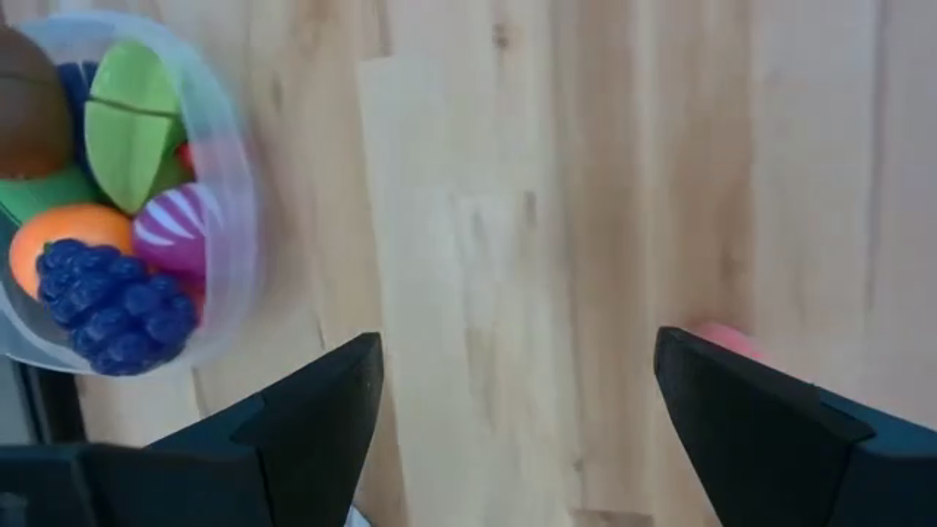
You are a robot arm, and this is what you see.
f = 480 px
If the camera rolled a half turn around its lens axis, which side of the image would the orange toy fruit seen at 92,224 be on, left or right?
right
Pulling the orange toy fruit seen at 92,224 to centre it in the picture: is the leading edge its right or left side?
right
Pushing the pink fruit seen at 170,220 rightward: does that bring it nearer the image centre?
yes
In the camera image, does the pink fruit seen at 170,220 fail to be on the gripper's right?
yes
